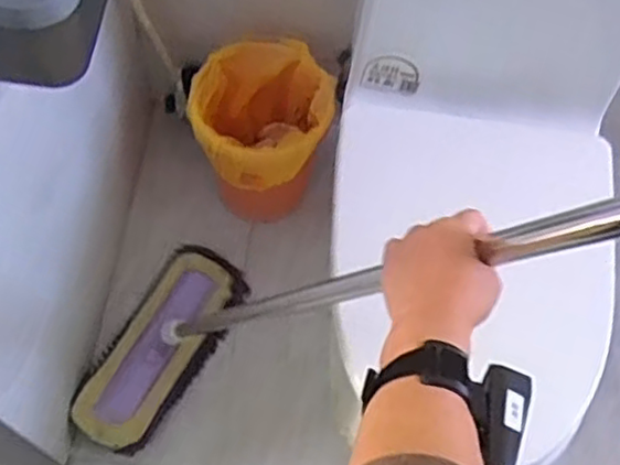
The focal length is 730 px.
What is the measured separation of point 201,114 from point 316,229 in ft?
1.163

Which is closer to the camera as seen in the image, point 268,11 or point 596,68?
point 596,68

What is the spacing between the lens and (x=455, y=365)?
0.435m

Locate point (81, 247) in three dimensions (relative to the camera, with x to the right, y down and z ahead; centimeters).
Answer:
(-35.6, 2.3, 114.6)

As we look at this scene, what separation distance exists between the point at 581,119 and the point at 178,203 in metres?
0.707

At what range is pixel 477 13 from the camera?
913 mm

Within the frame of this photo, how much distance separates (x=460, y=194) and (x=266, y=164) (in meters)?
0.315

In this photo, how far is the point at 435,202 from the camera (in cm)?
101.1

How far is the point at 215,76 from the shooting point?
1185 mm

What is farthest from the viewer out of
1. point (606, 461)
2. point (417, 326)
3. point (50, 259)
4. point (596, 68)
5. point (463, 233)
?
point (606, 461)

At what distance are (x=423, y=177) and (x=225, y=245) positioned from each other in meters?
0.489

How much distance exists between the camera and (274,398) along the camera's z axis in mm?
1190

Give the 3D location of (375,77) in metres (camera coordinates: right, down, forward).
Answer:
(0.090, -0.211, 1.001)

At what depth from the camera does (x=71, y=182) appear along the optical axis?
1090 mm

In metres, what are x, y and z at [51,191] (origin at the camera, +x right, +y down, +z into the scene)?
(-0.371, -0.059, 1.061)

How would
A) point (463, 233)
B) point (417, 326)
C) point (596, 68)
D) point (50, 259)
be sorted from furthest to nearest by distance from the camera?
1. point (50, 259)
2. point (596, 68)
3. point (463, 233)
4. point (417, 326)

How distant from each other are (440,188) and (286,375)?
1.365ft

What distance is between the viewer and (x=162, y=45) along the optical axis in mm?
1332

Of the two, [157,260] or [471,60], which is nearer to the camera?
[471,60]

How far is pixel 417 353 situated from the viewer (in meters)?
0.432

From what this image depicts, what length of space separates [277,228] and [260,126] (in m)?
0.199

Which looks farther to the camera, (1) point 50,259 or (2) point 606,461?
(2) point 606,461

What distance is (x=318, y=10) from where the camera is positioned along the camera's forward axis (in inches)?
48.25
